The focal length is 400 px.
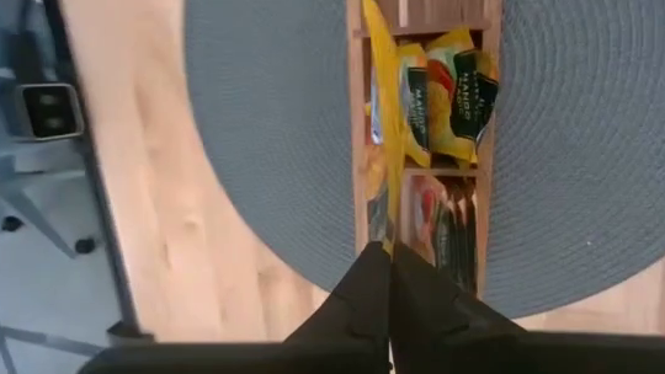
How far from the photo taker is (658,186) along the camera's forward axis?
232 millimetres

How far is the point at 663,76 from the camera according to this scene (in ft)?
0.71

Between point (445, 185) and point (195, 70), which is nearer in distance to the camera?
point (445, 185)

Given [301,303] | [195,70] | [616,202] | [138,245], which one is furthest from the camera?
[138,245]

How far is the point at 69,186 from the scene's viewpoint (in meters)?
0.39

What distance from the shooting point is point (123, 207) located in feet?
1.24

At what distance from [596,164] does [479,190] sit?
0.313 feet

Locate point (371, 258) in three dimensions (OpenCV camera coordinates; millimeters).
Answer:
(9, 17, 91)

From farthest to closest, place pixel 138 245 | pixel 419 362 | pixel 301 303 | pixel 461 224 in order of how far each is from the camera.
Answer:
pixel 138 245 > pixel 301 303 > pixel 461 224 > pixel 419 362

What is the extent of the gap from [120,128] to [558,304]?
0.38 meters

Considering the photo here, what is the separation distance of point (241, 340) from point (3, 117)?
27.1 cm

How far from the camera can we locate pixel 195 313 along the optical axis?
0.39 metres

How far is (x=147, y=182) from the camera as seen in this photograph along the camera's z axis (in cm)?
35.9

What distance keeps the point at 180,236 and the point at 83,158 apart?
11.6 cm

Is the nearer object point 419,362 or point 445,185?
point 419,362

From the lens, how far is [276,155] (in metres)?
0.31

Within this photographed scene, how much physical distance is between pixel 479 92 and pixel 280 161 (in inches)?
6.51

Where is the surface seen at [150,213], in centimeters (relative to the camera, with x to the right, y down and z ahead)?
(-16.6, 2.4, 36.9)

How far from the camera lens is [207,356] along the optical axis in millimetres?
34

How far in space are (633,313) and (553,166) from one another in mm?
117

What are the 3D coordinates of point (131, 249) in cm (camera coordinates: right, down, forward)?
(-19.4, 6.0, 39.0)

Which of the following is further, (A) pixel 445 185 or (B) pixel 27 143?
(B) pixel 27 143

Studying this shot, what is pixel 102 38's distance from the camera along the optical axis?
0.33m
